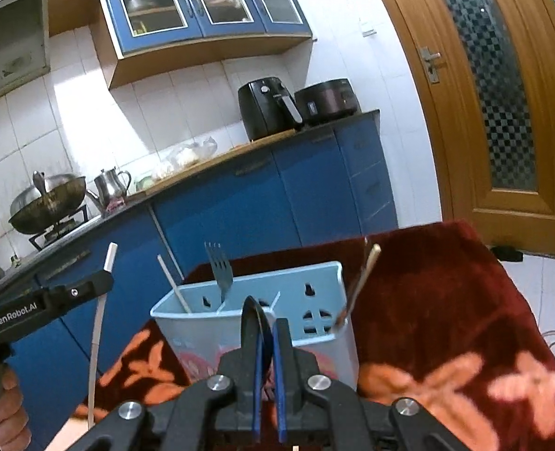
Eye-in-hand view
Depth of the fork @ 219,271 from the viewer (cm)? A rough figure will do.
28 centimetres
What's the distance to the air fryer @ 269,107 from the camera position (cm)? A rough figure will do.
121 centimetres
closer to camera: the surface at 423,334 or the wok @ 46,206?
The surface at 423,334
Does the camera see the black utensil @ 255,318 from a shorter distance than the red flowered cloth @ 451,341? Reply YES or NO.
YES
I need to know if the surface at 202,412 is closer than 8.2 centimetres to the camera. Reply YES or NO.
YES
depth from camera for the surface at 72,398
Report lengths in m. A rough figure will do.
0.57 metres
